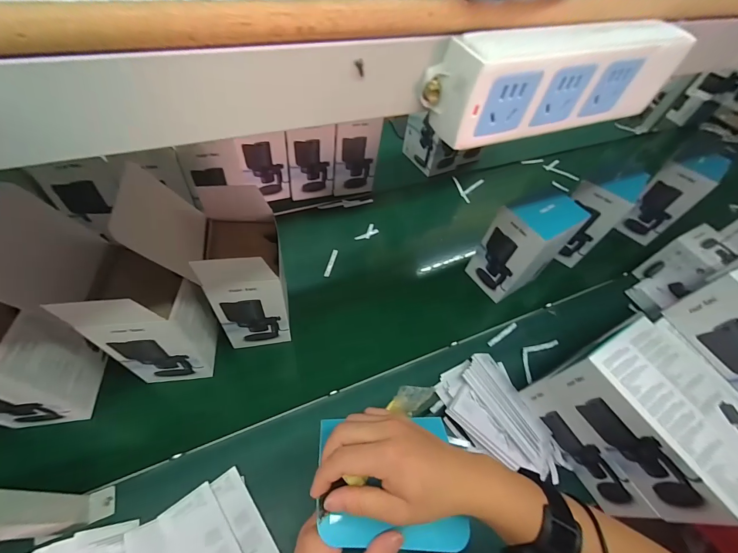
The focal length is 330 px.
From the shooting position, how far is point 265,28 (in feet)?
0.445

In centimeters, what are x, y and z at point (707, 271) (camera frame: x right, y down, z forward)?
(76.3, -1.2, 74.7)

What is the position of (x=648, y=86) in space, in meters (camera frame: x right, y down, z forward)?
(0.193, -0.131, 0.229)

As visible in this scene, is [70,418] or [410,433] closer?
[410,433]

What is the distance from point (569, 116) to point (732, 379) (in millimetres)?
534

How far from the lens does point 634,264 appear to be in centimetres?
94.7

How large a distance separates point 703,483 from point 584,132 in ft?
3.754

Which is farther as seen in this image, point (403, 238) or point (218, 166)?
point (403, 238)

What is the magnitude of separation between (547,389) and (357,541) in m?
0.449

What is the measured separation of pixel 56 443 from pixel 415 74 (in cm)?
99.3

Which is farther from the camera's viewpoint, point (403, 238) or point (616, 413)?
point (403, 238)

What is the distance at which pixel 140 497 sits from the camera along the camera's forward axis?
1.745 feet

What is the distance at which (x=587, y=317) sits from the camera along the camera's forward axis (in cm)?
81.0

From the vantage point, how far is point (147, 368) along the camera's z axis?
1.906 feet

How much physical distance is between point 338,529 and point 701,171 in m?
1.136

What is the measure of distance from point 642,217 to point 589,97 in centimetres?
98.3

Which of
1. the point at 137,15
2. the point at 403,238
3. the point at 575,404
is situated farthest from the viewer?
the point at 403,238

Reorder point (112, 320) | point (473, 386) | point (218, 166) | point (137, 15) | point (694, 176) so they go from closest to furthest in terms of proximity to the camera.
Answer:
point (137, 15), point (112, 320), point (473, 386), point (218, 166), point (694, 176)

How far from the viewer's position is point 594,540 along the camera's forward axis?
0.280 meters

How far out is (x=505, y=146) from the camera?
1.122 m

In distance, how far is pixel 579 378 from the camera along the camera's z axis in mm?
515

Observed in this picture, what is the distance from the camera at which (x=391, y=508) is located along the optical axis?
0.265m

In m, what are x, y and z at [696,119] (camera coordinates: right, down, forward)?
(1.333, -0.641, 1.349)
